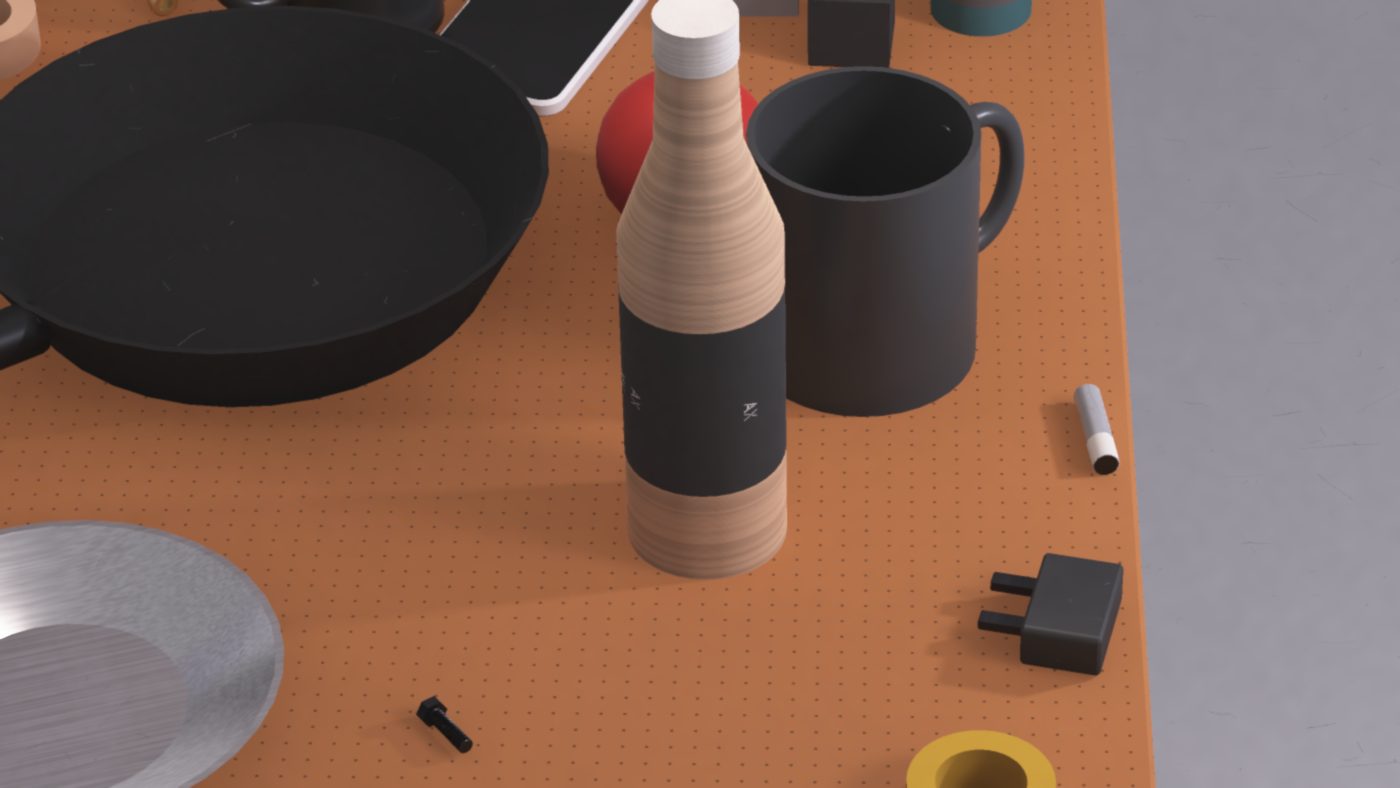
**How far do you reckon the surface at (x=1225, y=70) is from the mug at (x=886, y=253)? I need it in metres. Number only.**
1.60

**I'd like the distance from the camera to the mug at (x=886, y=253). I need it in metres. Number only.**
1.66

**What's the camera's distance to the pan at (x=258, y=202)? I need it in metres. Number only.**
1.82

